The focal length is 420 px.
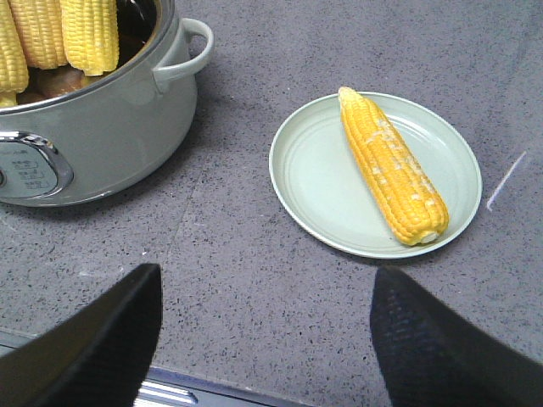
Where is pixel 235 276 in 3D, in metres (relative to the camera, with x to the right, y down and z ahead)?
(-0.032, 0.073, 0.360)

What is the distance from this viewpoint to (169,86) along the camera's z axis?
0.352m

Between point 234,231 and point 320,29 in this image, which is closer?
point 234,231

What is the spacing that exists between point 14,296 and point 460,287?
37.0 centimetres

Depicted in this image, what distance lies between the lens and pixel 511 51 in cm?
54.2

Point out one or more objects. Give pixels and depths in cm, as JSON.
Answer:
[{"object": "green plate", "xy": [310, 182], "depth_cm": 40.7}, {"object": "plated cob", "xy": [392, 167], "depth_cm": 36.4}]

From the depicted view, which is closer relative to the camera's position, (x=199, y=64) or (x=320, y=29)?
(x=199, y=64)

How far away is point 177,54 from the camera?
349 mm

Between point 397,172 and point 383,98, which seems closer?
point 397,172

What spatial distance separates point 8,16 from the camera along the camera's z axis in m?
0.363

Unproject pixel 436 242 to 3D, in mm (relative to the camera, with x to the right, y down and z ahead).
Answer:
(139, 43, 359)

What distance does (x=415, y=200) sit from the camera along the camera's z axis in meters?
0.345

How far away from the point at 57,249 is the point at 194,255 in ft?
0.396

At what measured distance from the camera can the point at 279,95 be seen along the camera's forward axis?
49.1 cm

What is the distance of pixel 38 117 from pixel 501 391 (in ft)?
1.021

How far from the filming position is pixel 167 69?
0.327 meters

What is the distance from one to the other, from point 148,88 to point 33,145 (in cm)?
9.2

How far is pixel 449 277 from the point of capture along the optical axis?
0.362 m
